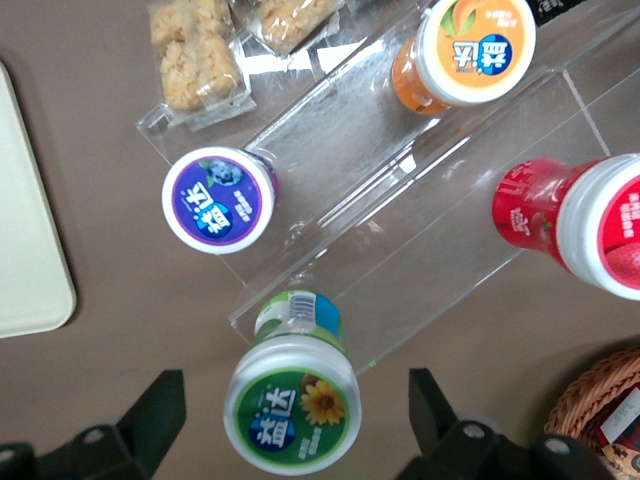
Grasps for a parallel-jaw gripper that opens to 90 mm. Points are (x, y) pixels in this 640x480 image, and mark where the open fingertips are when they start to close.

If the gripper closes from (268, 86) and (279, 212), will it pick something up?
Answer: No

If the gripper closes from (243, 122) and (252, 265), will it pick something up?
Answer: Yes

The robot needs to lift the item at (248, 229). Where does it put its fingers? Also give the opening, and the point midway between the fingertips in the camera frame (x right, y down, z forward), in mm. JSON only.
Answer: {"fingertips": [[199, 133], [259, 255]], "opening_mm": 76, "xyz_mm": [-54, -25, 220]}

